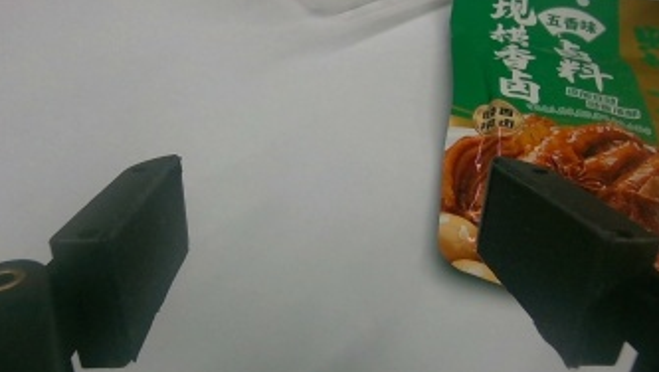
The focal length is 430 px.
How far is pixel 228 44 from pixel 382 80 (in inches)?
3.81

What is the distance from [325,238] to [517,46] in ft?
0.56

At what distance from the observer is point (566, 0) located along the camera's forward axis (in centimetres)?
28.2

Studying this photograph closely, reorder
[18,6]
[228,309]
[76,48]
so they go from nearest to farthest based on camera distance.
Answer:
1. [228,309]
2. [76,48]
3. [18,6]

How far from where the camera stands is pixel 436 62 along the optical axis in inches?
10.50

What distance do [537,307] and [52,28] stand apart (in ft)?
0.99

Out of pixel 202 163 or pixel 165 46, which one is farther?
pixel 165 46

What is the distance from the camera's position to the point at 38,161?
0.19 m

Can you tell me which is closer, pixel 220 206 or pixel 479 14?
pixel 220 206

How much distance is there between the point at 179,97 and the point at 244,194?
0.252ft

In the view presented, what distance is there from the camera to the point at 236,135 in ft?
0.70

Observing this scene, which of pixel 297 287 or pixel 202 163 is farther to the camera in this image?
pixel 202 163

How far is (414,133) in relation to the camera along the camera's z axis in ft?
0.74

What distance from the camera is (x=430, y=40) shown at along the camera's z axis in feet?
0.92

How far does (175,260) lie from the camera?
0.10 metres

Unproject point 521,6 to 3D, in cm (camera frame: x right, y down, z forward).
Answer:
(12.1, -11.3, 27.8)

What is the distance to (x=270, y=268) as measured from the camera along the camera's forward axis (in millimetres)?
169

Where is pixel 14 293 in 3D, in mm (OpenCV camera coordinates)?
(-48, 17, 62)

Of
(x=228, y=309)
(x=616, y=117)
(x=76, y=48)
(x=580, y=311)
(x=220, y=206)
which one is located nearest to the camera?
(x=580, y=311)

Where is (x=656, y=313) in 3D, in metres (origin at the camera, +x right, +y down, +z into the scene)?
(0.051, 0.020, 0.069)

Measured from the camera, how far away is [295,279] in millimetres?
166

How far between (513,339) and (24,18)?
1.071 ft

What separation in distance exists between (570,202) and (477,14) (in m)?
0.23
